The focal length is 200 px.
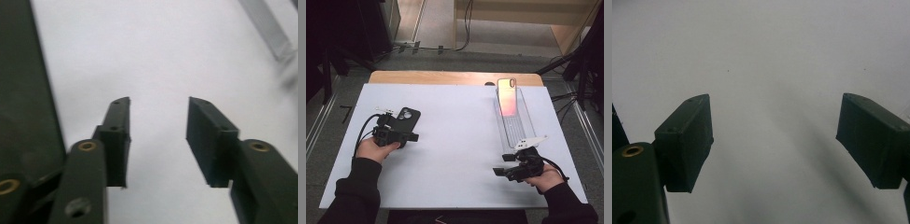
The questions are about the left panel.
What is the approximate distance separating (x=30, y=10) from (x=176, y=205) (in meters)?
0.173

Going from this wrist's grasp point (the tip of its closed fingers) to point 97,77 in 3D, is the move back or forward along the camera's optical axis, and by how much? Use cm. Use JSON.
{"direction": "forward", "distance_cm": 4.0}

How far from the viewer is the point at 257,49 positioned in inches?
12.14

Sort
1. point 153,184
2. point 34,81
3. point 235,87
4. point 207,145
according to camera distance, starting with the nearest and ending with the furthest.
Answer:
point 207,145 < point 34,81 < point 153,184 < point 235,87

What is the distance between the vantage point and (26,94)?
113mm

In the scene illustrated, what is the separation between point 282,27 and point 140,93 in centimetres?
36.1

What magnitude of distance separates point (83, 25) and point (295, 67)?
37.4cm

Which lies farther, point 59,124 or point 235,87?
point 235,87

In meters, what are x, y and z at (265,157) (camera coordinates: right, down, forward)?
(0.039, 0.015, 0.069)

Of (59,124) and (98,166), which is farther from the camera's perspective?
(59,124)

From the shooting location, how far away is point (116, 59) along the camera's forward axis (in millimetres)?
166

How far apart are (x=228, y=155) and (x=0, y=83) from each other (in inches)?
4.77

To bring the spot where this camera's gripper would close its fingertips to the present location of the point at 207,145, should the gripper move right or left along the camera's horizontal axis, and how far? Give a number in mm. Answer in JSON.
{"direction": "right", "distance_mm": 20}

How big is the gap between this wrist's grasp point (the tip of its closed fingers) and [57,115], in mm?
60

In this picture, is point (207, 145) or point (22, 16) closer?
point (207, 145)

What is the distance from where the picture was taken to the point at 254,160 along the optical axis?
0.221ft

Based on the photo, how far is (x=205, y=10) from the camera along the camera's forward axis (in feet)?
0.863

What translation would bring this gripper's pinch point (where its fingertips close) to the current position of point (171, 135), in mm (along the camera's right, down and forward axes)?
(15, 18, 63)

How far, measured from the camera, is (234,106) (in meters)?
0.236

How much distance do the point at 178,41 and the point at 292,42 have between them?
29.5 centimetres

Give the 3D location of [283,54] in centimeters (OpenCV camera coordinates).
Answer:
(21.7, -9.3, 33.6)

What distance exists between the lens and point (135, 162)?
14.9cm

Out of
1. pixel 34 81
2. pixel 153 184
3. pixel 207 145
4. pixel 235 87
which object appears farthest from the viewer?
pixel 235 87

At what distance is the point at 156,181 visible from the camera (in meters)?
0.155

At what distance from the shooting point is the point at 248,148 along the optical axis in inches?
2.89

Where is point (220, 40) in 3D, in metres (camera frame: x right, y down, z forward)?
(0.092, -0.091, 0.262)

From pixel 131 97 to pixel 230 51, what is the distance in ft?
0.559
